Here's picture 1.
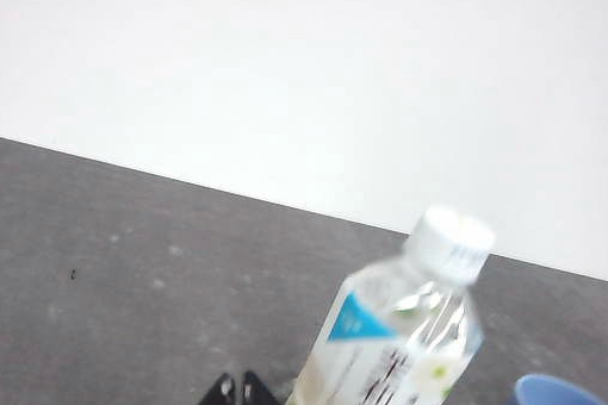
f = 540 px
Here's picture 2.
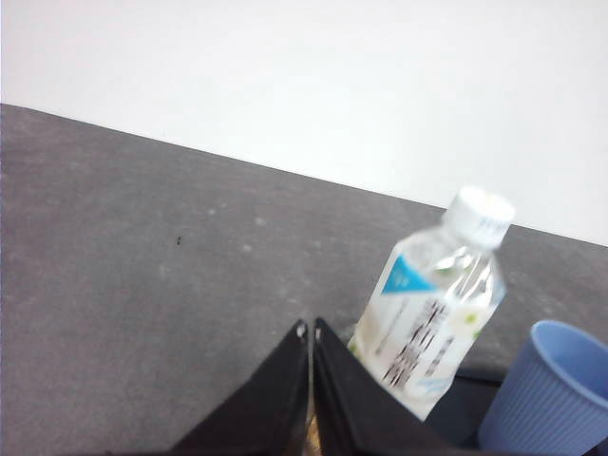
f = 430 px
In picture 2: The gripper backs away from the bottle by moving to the left.
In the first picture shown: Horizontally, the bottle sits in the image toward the right.
